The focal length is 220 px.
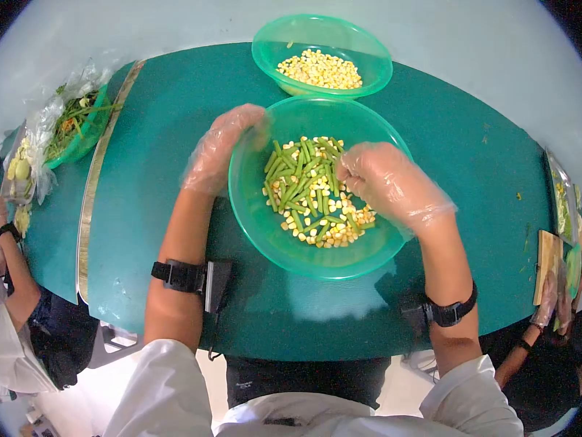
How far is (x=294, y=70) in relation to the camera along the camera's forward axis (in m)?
0.351

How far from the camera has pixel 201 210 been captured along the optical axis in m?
0.259

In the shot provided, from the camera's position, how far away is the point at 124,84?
1.154 feet

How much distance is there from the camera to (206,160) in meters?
0.245

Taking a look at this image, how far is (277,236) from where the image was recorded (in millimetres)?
304

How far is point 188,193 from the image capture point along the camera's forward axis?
0.825 feet

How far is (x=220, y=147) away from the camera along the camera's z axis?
0.238m

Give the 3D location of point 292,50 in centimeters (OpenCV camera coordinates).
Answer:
(0.7, -34.2, 36.1)

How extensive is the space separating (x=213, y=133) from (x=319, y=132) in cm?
16.9

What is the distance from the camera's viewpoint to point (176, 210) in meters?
0.251

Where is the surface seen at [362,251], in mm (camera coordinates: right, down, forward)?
(104, 47, 309)

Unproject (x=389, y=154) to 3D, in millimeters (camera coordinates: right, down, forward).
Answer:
(105, -69, 215)

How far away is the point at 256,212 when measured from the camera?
305mm
